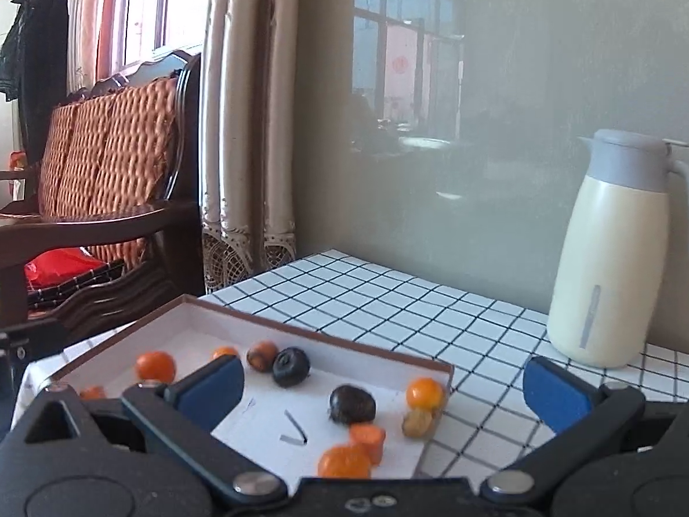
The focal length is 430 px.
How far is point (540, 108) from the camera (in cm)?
56.3
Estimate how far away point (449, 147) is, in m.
0.661
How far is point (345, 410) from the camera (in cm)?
36.1
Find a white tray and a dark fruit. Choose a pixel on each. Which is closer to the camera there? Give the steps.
White tray: pixel (187, 328), depth ≈ 49.0 cm
Dark fruit: pixel (352, 404), depth ≈ 36.3 cm
Compare the depths: 36.3 < 49.0
Closer: dark fruit
